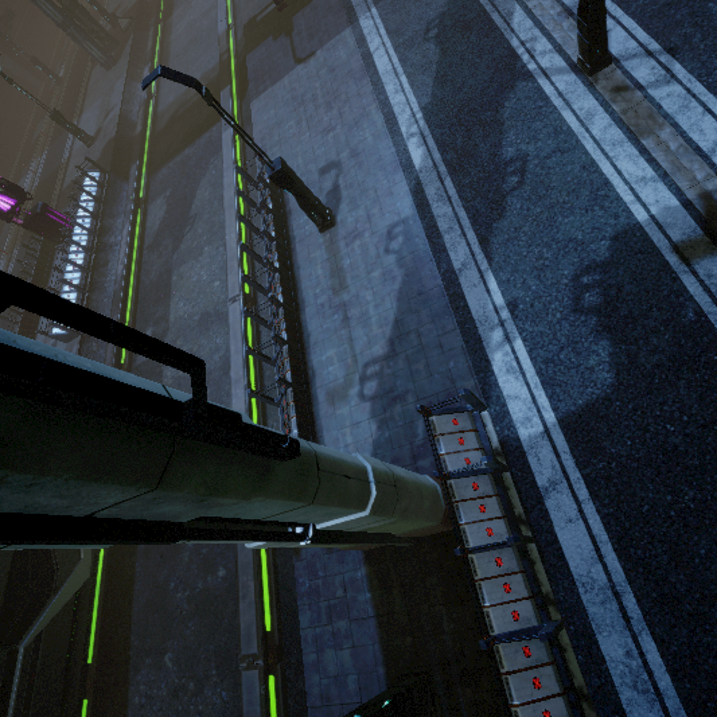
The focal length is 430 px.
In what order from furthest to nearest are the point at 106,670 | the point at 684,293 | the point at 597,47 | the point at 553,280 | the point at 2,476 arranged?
1. the point at 106,670
2. the point at 597,47
3. the point at 553,280
4. the point at 684,293
5. the point at 2,476

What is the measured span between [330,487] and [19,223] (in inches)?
954

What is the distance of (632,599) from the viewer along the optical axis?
6.62 meters

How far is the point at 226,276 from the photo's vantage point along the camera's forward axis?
15.0 metres

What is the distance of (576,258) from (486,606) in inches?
259

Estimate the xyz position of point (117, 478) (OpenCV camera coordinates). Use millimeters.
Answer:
(-1446, 714, 2557)

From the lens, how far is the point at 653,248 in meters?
8.11

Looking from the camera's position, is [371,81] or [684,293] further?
[371,81]

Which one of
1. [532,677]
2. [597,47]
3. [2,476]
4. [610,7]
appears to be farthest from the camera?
[610,7]

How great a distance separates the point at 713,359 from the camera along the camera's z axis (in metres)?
7.11

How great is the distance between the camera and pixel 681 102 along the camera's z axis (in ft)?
28.8

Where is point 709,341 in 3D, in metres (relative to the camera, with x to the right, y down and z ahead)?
(5.72, -0.30, 7.22)

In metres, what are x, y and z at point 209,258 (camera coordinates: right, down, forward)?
(-6.11, -4.07, 17.22)

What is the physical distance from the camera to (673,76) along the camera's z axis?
9.06 m

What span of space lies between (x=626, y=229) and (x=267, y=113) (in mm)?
14226

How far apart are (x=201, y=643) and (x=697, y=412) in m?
12.2

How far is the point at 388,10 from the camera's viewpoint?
1515 cm

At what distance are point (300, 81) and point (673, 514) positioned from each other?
17816mm

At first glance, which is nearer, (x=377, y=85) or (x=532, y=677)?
(x=532, y=677)

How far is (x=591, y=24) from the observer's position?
903 cm

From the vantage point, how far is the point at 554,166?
9697 millimetres

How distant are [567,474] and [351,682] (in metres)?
5.46

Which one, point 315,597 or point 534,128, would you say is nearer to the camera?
point 315,597
